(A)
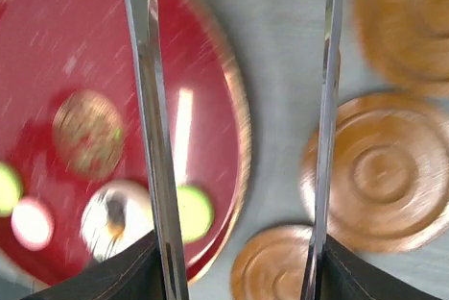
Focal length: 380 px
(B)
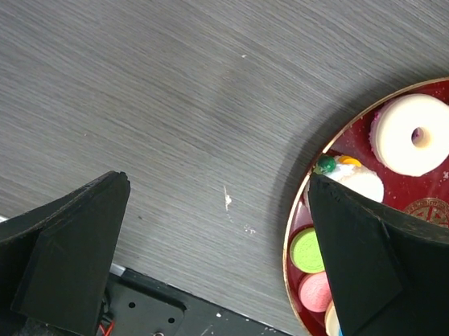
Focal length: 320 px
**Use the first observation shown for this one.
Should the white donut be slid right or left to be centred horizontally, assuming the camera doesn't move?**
Right.

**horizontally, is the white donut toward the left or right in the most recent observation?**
Right.

